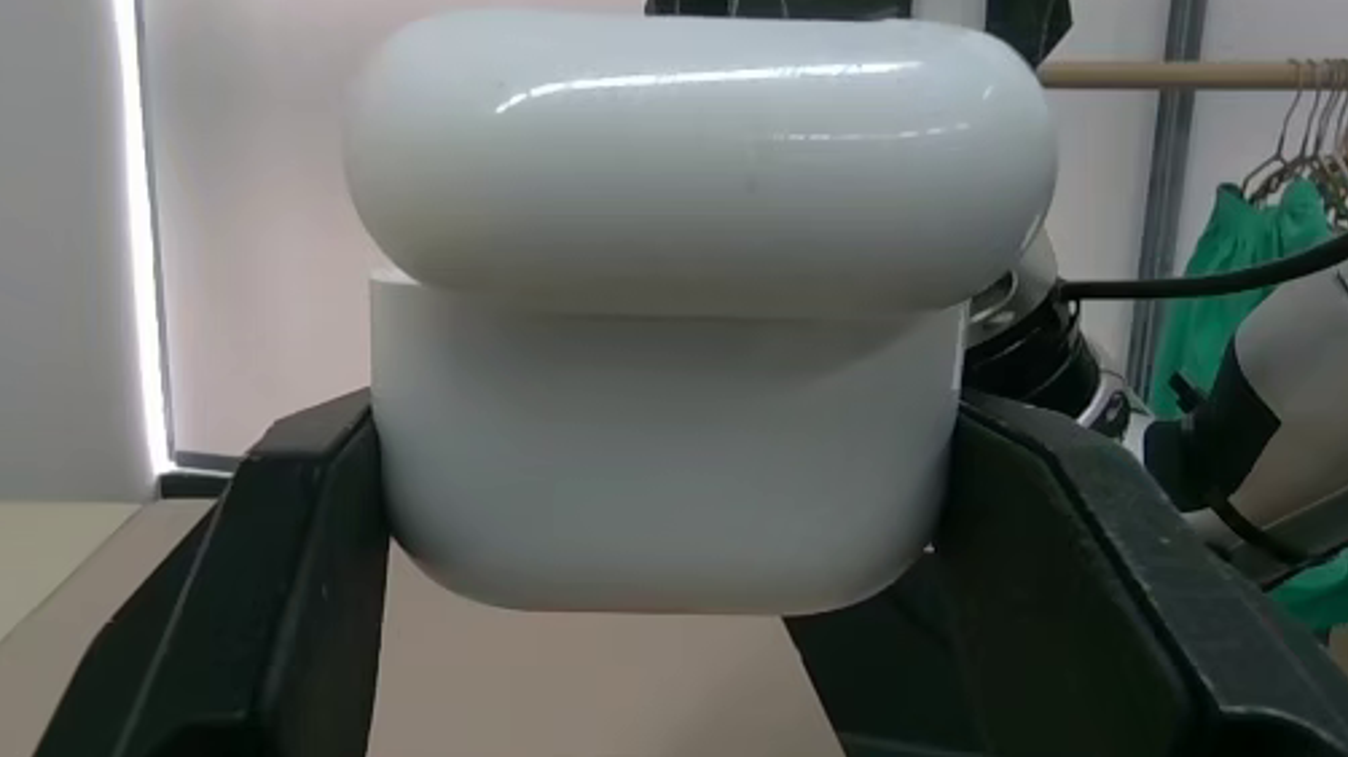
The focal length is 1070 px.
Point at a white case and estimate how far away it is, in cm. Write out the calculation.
Pixel: (675, 326)
Opposite edges: (372, 307), (966, 322)
Size in pixels = sqrt((966 - 372)^2 + (322 - 307)^2) = 594 px
Real size: about 4.9 cm
Distance = focal length * real size / size in pixels = 1070 * 4.9 / 594 = 8.8 cm
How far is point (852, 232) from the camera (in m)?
0.07
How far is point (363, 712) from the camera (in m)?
0.09
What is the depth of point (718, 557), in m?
0.09
